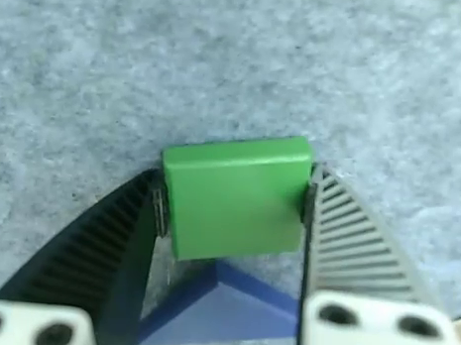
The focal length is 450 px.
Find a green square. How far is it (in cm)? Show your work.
Pixel: (236, 191)
Edge pixels: (170, 204), (303, 193)
Apparent size = √((303 - 170)² + (204 - 193)²) = 133 px
Actual size ≈ 3.5 cm
Depth = focal length · actual size / apparent size = 450 · 3.5 / 133 = 11.8 cm
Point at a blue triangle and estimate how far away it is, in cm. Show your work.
Pixel: (223, 305)
Edge pixels: (160, 306), (289, 296)
Apparent size = √((289 - 160)² + (306 - 296)²) = 129 px
Actual size ≈ 4.6 cm
Depth = focal length · actual size / apparent size = 450 · 4.6 / 129 = 16.0 cm
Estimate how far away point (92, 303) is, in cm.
8.3
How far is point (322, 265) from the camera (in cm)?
8.7
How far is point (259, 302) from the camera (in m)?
0.15
